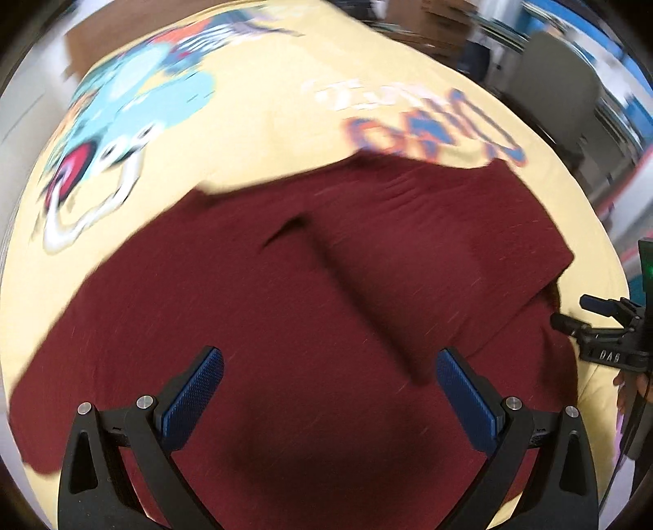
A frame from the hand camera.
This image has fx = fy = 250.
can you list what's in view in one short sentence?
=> there's a dark red knit garment on a yellow printed cloth, two black gripper jaws with blue pads, another black gripper at the right and a grey chair in the background.
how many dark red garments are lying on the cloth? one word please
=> one
What distance separates the small dark red knit sweater near (285, 309) from the camera?
=> Approximately 20 centimetres
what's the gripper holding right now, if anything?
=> nothing, both grippers look empty
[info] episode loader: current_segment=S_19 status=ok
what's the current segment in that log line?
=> it's S_19
Need depth of the yellow printed cloth near (261, 122) from the camera.
=> Approximately 31 centimetres
How far apart are the yellow printed cloth near (261, 122) and the small dark red knit sweater near (285, 309) in real space, point to point?
=> Approximately 28 centimetres
